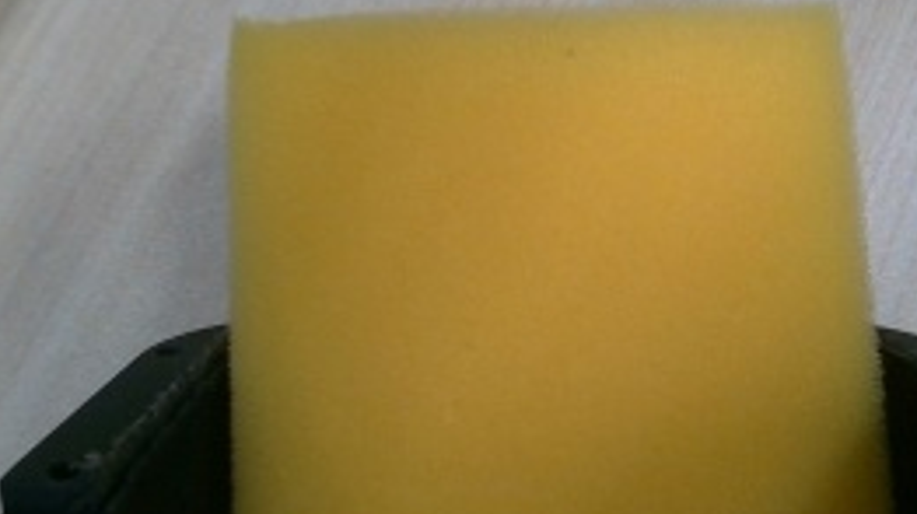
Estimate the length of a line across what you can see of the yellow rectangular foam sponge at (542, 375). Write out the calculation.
Real size ≈ 6.6 cm
Endpoints: (236, 382), (873, 369)
Size in pixels = √((873 - 236)² + (382 - 369)²) = 637 px
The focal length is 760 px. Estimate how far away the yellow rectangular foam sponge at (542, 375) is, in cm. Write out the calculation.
Depth = focal length × real size / size in pixels = 760 × 6.6 / 637 = 7.9 cm
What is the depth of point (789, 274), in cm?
7.8
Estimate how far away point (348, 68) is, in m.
0.078
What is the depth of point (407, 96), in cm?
7.7
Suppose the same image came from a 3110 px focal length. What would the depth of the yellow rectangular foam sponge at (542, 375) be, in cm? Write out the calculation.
Depth = focal length × real size / size in pixels = 3110 × 6.6 / 637 = 32.2 cm
